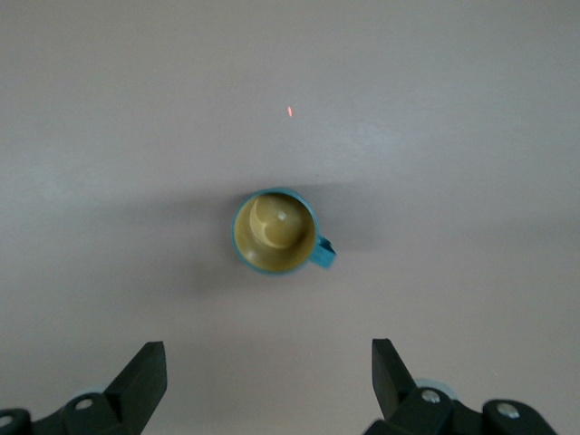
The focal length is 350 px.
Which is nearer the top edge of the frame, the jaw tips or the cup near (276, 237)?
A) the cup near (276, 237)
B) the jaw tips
A
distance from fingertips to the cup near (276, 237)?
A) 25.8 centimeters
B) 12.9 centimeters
A
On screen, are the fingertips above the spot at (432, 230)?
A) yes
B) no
B
